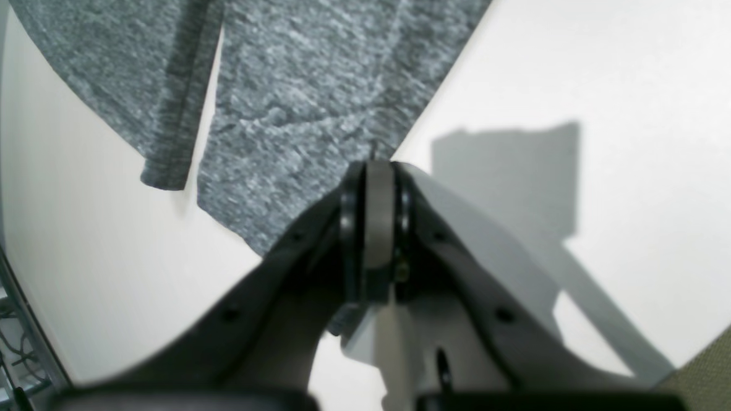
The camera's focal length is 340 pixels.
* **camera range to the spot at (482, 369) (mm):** 58
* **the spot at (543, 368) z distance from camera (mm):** 52
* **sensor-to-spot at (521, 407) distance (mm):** 39
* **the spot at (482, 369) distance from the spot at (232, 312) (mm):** 47
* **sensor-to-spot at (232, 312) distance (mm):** 64
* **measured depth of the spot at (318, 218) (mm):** 93
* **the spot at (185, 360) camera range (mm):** 53
